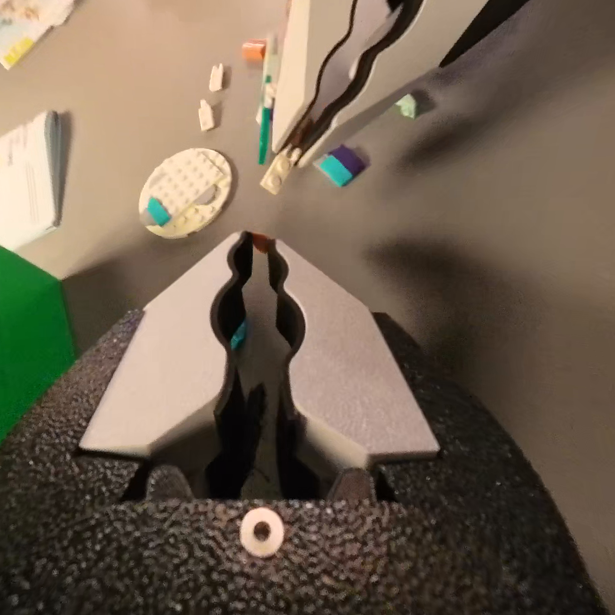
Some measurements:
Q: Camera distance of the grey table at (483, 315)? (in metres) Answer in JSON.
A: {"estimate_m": 0.16}
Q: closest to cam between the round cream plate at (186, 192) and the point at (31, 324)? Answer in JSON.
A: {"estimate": "point at (31, 324)"}
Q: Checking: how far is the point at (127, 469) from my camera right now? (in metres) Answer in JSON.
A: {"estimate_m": 0.06}
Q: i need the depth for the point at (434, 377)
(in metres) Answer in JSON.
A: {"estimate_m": 0.08}
